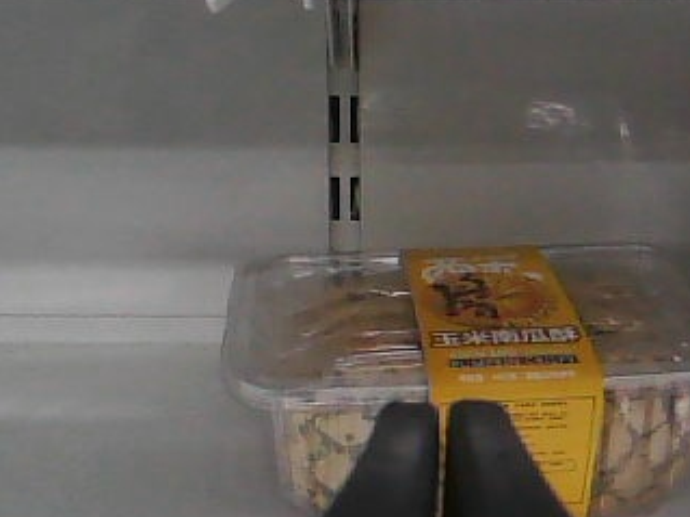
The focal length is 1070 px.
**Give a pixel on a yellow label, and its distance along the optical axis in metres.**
[489, 358], 0.449 metres

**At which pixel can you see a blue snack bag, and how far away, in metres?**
I don't see any blue snack bag in this image.

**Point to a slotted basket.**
I don't see any slotted basket in this image.

